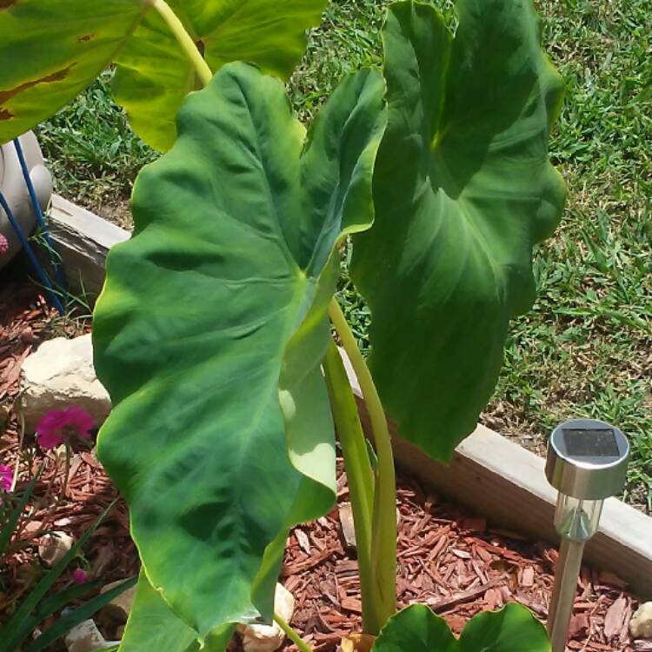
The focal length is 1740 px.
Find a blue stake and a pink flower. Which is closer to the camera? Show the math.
Blue stake: pixel (40, 215), depth ≈ 165.4 cm
Pink flower: pixel (63, 426), depth ≈ 144.7 cm
Comparison: 144.7 < 165.4
Closer: pink flower
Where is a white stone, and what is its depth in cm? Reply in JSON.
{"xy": [63, 381], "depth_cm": 155.5}
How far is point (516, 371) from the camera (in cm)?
157.9
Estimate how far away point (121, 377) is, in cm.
108.2
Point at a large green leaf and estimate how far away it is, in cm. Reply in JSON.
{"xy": [232, 337], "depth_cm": 108.9}
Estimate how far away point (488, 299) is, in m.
1.175
